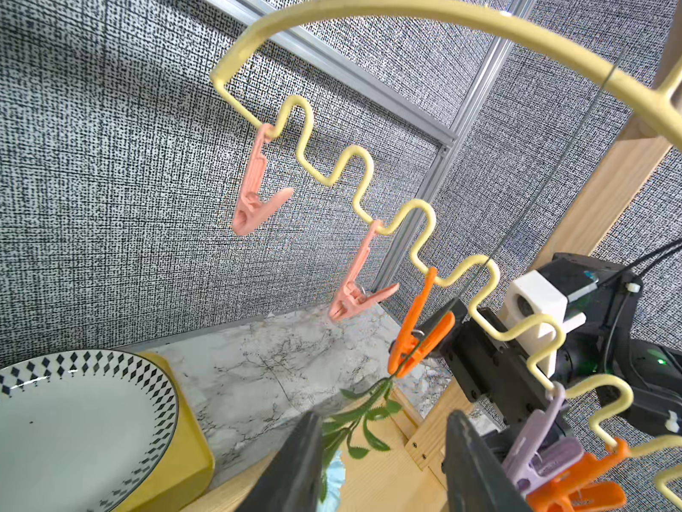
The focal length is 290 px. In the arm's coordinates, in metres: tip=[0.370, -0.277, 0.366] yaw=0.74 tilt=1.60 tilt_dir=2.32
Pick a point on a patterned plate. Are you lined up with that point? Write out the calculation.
Patterned plate: pixel (70, 418)
Spot straight below the gripper: below the image
Offset right in the image ~ -0.234 m
Offset up in the image ~ 0.161 m
Image right, in the arm's axes = (cos(yaw), sin(yaw)) = (cos(0.74), sin(0.74)) = (0.738, 0.674)
Image up, in the arm's axes = (-sin(yaw), cos(yaw)) = (-0.674, 0.738)
Move = offset right * image right + offset up * image up = -0.234 * (0.738, 0.674) + 0.161 * (-0.674, 0.738) = (-0.281, -0.039) m
Target = tip + move = (0.370, -0.277) + (-0.281, -0.039) = (0.089, -0.316) m
Length of the move = sqrt((-0.281)**2 + (-0.039)**2) = 0.284 m
Lined up (within 0.02 m)? 0.284 >= 0.02, so no
